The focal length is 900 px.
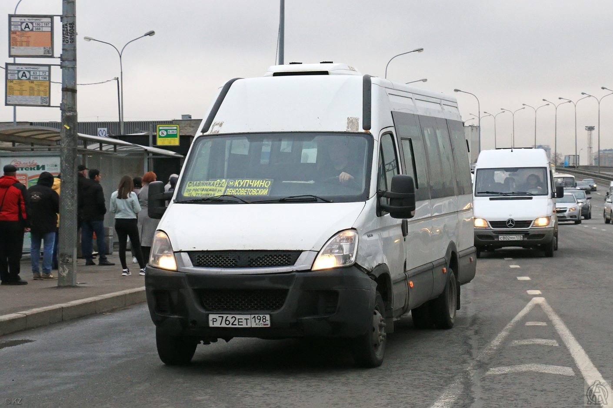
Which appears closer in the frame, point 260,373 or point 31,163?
point 260,373

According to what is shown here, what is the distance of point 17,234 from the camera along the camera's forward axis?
13.9 metres

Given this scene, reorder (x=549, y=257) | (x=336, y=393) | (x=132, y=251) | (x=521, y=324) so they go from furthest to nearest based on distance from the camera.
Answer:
1. (x=549, y=257)
2. (x=132, y=251)
3. (x=521, y=324)
4. (x=336, y=393)

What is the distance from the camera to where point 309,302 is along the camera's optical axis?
670cm

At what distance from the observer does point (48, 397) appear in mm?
6258

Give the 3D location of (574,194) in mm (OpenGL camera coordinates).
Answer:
(13776, 481, -46406)

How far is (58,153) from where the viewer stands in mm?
18781

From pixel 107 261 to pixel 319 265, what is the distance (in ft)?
39.0

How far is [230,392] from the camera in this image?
636 cm

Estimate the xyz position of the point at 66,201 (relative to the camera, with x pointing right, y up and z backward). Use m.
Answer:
(-3.56, 0.04, -13.36)

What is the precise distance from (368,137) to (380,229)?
0.86m

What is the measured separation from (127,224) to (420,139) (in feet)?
25.2

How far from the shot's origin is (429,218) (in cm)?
914

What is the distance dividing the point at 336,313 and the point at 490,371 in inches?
53.1

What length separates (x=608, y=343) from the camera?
8.39 metres

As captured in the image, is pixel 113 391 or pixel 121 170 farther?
pixel 121 170

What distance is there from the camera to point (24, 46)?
1348 cm

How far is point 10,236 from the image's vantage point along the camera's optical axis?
13836 mm

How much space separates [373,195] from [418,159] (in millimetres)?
1794

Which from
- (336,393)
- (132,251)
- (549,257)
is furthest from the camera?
(549,257)

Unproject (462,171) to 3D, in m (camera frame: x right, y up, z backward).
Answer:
(1.94, 0.40, -11.20)

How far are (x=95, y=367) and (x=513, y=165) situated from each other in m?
15.7

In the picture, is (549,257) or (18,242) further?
(549,257)
